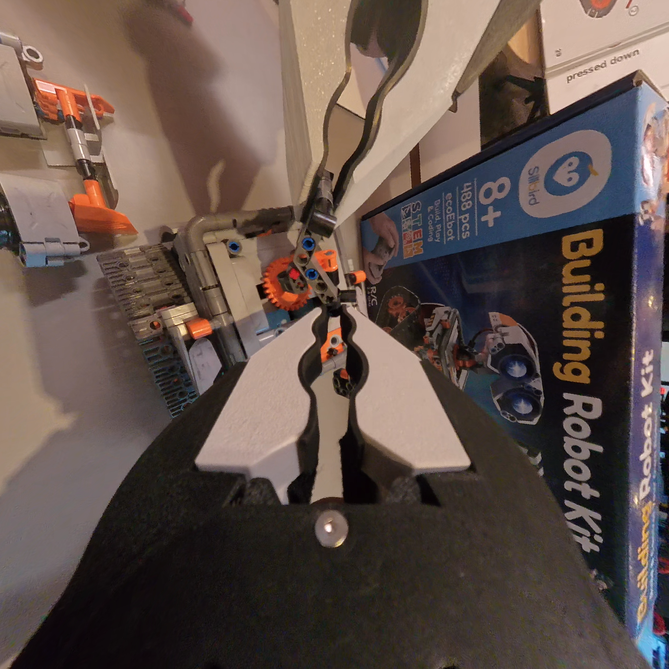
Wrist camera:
(1) What depth does the camera see the surface at (51, 245) at?
a. 6.1 inches
b. 9.6 inches
Solution: a.
(2) The surface at (51, 245) from the surface at (218, 309), distance?
a. 4.3 inches
b. 2.4 inches
c. 1.3 inches
Solution: a.
(3) What's the as-the-crow-flies distance from the surface at (639, 35) to the surface at (577, 374)?
a. 14.0 inches
b. 22.6 inches
c. 8.7 inches
d. 36.5 inches
Solution: c.
(4) Check: the surface at (577, 374) nearer than 5 inches to camera?
a. Yes
b. No
Solution: b.
(5) Looking from the camera, how much further away is the surface at (29, 163) than the surface at (218, 309)?
a. 0.9 inches
b. 1.6 inches
Solution: b.
(6) Say the depth of the surface at (639, 35).
a. 9.9 inches
b. 14.0 inches
c. 7.1 inches
Solution: c.
